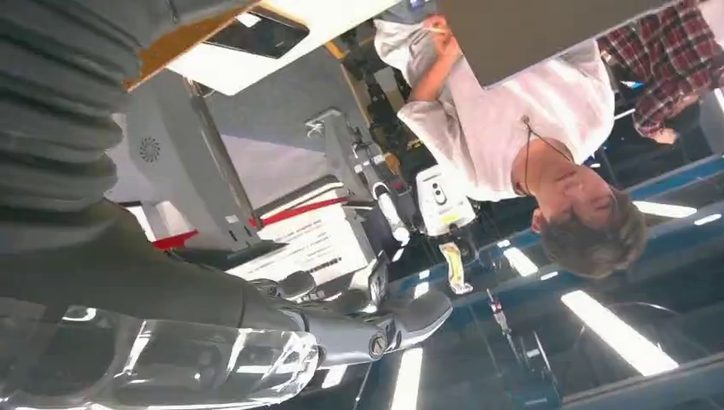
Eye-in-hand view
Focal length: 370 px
**Of point 429,214 and point 154,162, which has the smaller depth?**
Point 154,162.

**Is the distance from the camera to point 572,26 smaller than the distance from the camera to point 443,225? Return a boolean.**
True

**Let me know the depth of point 339,149.**
About 347 centimetres.

**Please identify which of point 193,247 and point 408,145 is nearest the camera.**
Point 193,247.

